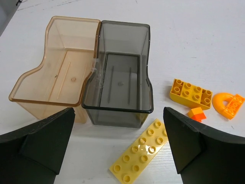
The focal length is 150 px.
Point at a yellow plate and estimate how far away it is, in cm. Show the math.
Position in the image: (142, 151)
Edges: (132, 144), (150, 161)
Size in the image = √((150 − 132)² + (161 − 144)²) = 25 px
Real size ≈ 3.1 cm
Distance = focal length × real size / size in the image = 150 × 3.1 / 25 = 18.6 cm
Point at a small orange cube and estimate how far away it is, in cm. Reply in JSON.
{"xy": [197, 114], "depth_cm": 21.9}
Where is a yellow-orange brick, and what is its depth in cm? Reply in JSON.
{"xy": [190, 93], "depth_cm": 23.3}
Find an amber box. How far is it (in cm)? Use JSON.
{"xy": [71, 74], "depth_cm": 26.0}
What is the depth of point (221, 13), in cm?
39.3
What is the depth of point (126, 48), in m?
0.291
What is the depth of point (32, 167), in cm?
8.3
